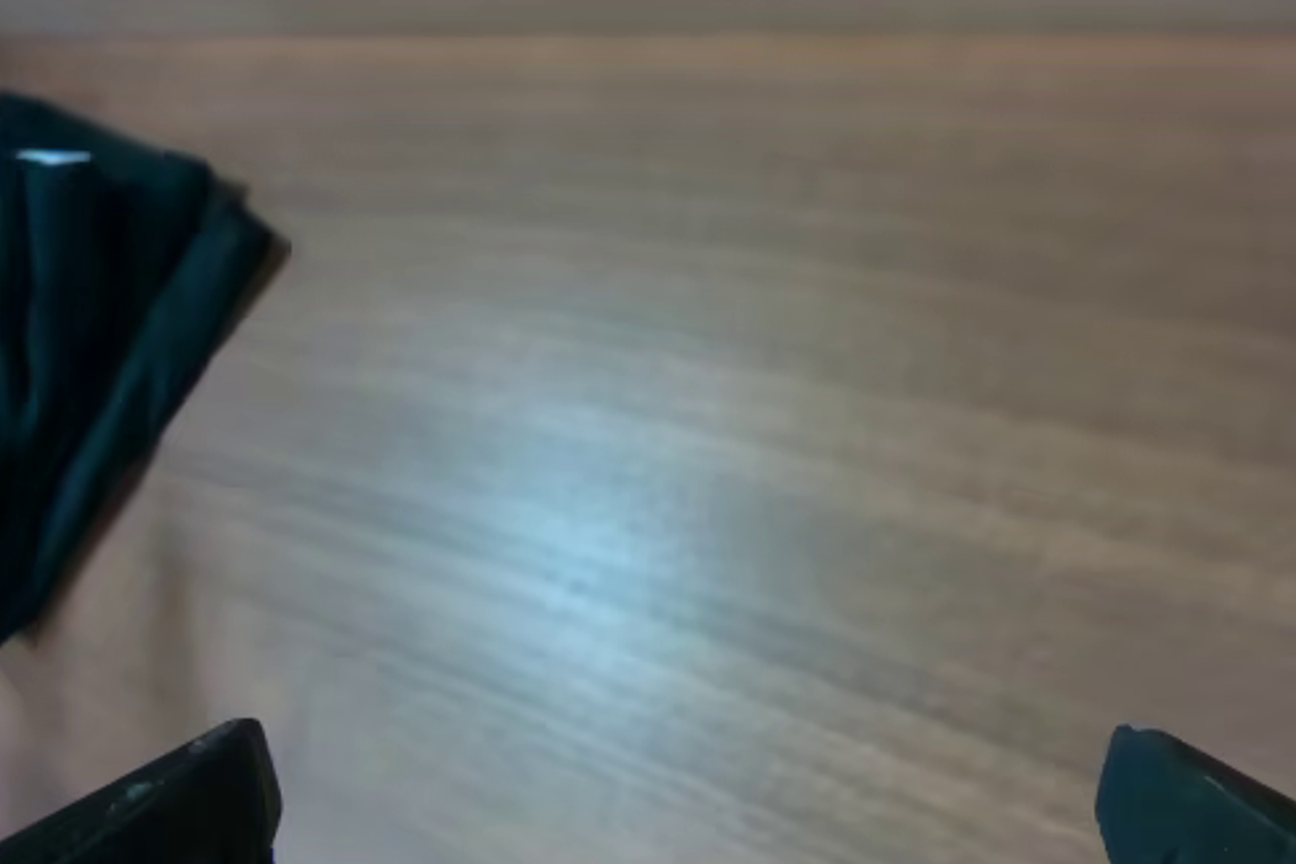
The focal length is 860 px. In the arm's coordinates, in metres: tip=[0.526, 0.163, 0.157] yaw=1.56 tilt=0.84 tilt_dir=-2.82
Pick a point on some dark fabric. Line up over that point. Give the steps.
Dark fabric: pixel (59, 274)
Where the gripper would land: (902, 769)
Error right in the image ~ -0.358 m
Error up in the image ~ 0.207 m
Image right, in the arm's axes = (cos(yaw), sin(yaw)) = (cos(1.56), sin(1.56)) = (0.011, 1.000)
Image up, in the arm's axes = (-sin(yaw), cos(yaw)) = (-1.000, 0.011)
Move = error right * image right + error up * image up = -0.358 * (0.011, 1.000) + 0.207 * (-1.000, 0.011) = (-0.211, -0.356) m
Goal = tip + move = (0.526, 0.163) + (-0.211, -0.356) = (0.315, -0.193) m
Distance to move = sqrt((-0.211)**2 + (-0.356)**2) = 0.414 m
Lined up before moving (within 0.02 m)? 0.414 >= 0.02, so no
